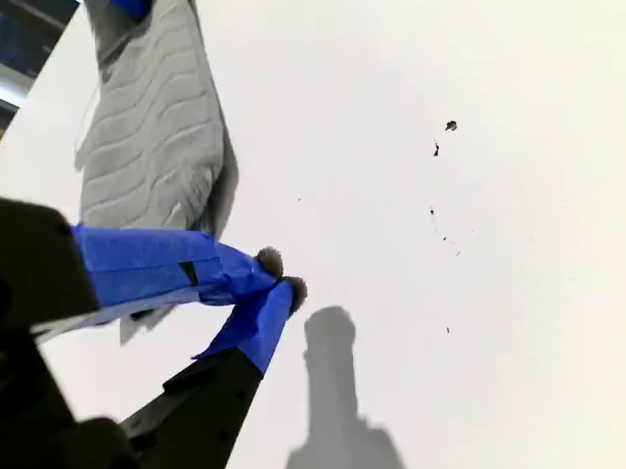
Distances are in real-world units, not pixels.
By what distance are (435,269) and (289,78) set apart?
0.121 metres

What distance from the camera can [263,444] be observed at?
163mm

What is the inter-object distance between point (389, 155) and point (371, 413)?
3.34 inches

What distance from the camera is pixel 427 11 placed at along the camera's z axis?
167 mm

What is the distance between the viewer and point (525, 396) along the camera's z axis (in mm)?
112

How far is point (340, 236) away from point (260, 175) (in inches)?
2.36

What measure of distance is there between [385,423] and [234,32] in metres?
0.220

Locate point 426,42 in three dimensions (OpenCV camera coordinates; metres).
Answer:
(0.040, -0.068, 0.164)

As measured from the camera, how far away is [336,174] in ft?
0.578

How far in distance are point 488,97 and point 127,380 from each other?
20.9 centimetres

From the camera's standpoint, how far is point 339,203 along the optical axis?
0.560 ft

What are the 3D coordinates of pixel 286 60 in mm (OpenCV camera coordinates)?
(-12, -81, 218)

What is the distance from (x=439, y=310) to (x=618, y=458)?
0.053 meters

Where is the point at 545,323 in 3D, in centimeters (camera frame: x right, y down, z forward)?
(5.7, 2.2, 11.3)

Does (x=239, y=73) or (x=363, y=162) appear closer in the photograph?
(x=363, y=162)

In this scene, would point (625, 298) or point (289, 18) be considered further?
point (289, 18)

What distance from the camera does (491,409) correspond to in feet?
0.382

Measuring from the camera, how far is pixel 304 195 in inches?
7.27

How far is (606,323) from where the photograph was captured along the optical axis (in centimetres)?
10.5

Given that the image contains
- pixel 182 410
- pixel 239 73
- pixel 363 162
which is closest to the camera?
pixel 182 410

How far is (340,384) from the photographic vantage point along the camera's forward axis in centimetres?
14.9

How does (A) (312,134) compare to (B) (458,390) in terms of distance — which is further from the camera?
(A) (312,134)

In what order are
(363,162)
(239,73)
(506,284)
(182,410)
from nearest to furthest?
(182,410) → (506,284) → (363,162) → (239,73)
